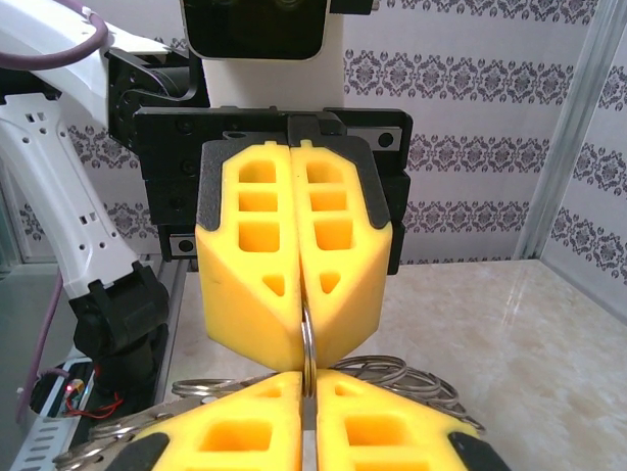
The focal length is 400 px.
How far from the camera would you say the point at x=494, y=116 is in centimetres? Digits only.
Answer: 75.5
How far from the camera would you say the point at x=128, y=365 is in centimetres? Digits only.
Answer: 42.6
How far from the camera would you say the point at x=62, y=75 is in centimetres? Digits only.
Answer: 28.7
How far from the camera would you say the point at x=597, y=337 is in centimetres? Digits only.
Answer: 61.3
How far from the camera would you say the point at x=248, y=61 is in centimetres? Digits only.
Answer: 13.6
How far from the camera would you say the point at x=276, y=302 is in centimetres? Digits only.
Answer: 8.7
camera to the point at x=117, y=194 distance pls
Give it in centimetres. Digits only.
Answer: 68.3
